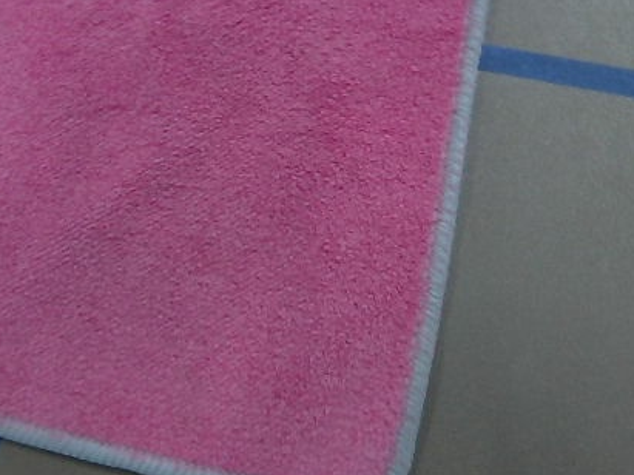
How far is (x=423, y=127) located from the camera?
0.234 meters

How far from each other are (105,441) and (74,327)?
0.036m

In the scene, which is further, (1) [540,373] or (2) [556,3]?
(2) [556,3]

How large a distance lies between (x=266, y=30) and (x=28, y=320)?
0.410ft

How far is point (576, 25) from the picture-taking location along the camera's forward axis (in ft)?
0.804

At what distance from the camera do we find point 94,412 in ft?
0.705

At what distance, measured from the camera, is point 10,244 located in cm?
22.9

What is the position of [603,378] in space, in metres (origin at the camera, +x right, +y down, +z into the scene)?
(0.085, 0.042, 0.215)

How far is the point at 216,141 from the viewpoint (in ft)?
0.772

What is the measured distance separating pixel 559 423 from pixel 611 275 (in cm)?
4.8

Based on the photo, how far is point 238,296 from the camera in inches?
8.73

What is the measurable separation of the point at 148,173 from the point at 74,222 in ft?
0.094

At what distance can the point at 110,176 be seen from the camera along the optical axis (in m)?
0.234

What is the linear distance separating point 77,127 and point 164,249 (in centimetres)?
5.4

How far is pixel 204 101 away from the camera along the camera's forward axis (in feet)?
0.783

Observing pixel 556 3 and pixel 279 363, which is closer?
pixel 279 363

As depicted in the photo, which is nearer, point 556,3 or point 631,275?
point 631,275

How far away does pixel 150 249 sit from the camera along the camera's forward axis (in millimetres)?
227

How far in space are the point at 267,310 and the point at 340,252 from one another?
0.095ft

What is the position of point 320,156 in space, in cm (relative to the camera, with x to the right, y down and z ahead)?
(0.1, -2.7, 23.2)

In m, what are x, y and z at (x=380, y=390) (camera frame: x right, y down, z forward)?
(0.019, 0.045, 0.212)
